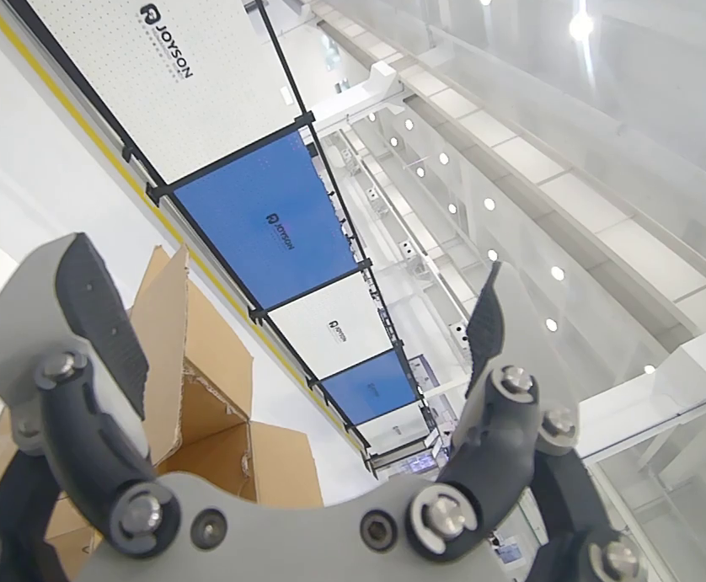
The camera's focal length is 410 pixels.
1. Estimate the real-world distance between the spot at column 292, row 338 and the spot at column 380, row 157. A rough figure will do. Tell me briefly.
It comes to 7.4 m.
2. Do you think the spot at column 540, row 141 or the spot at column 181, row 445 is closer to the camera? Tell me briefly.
The spot at column 181, row 445 sits closer.
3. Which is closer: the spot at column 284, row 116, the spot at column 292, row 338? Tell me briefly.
I'd say the spot at column 284, row 116.
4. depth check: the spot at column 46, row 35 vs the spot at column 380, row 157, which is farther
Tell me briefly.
The spot at column 380, row 157 sits farther back.
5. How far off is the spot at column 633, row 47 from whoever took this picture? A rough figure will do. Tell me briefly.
That's 6.0 m.
